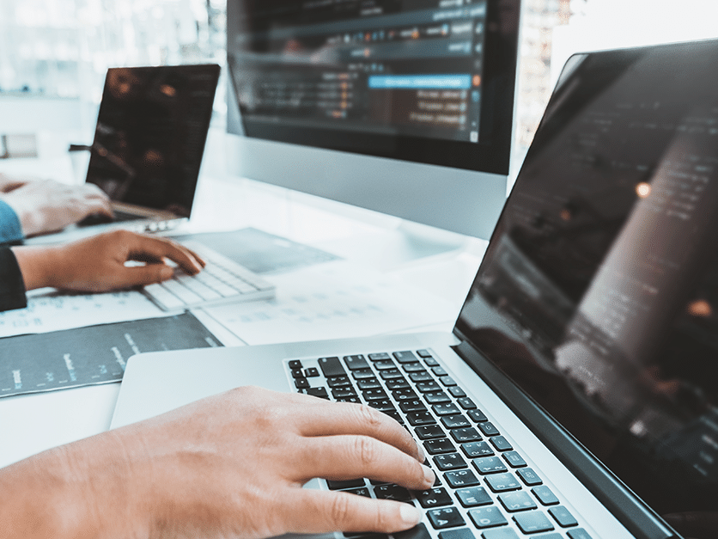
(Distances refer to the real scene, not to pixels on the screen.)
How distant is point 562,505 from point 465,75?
0.53 metres

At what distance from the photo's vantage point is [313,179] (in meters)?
0.97

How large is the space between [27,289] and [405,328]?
16.9 inches

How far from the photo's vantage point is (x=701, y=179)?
1.08 ft

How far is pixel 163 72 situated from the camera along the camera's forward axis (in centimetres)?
112

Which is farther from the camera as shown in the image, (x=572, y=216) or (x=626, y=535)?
(x=572, y=216)

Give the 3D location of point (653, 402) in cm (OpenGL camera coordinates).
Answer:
(16, -7, -31)

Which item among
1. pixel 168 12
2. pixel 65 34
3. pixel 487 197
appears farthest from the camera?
pixel 65 34

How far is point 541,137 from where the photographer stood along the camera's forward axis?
498 mm

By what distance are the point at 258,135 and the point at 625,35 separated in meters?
0.66

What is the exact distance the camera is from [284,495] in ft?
0.97

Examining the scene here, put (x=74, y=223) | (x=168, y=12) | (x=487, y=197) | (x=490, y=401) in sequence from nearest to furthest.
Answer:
(x=490, y=401)
(x=487, y=197)
(x=74, y=223)
(x=168, y=12)

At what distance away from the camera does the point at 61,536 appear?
0.30 metres

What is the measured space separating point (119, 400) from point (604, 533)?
327 millimetres

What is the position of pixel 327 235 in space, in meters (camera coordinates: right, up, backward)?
(-0.06, 0.06, -1.08)

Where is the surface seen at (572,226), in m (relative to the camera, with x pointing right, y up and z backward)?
(0.16, 0.03, -0.43)

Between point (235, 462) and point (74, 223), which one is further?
point (74, 223)

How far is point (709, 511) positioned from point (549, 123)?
33cm

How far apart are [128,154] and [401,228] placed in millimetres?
566

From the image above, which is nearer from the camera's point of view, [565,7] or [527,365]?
[527,365]

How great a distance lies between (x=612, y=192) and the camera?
0.40 meters

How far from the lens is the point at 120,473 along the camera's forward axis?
0.32 meters

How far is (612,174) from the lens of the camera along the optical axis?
1.32ft
